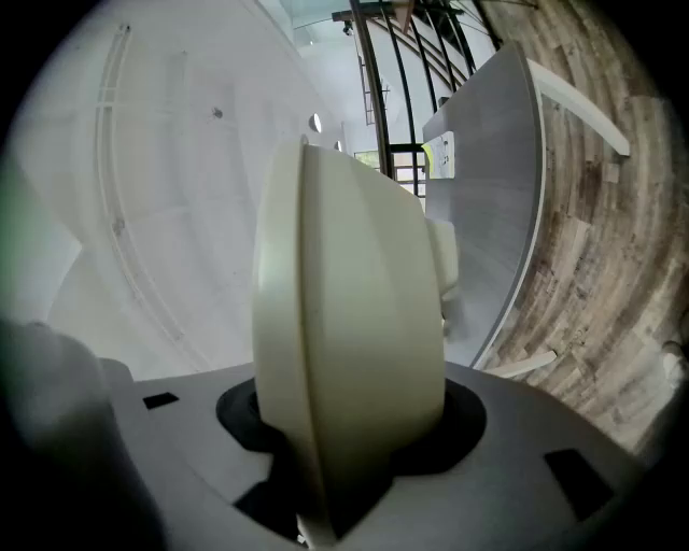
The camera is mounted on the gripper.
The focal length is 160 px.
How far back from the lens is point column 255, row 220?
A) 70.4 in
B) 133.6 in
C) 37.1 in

B) 133.6 in

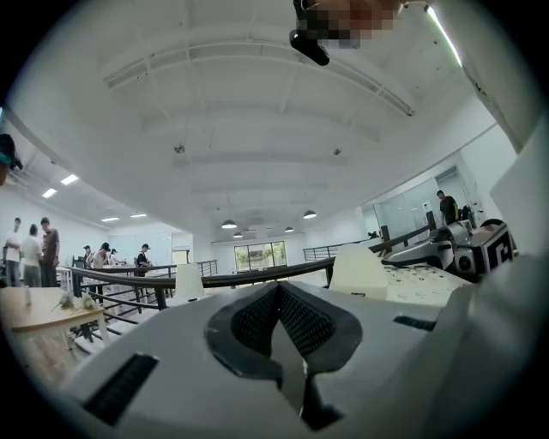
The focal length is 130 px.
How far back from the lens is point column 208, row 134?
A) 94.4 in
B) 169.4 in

A) 94.4 in

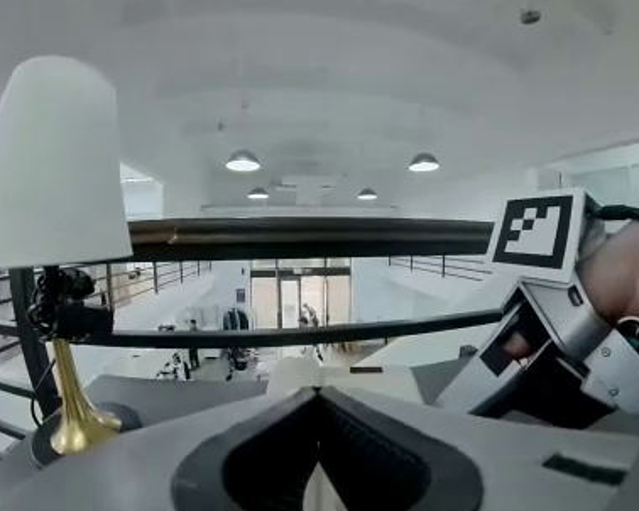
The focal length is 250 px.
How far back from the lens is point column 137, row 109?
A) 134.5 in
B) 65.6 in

A) 134.5 in

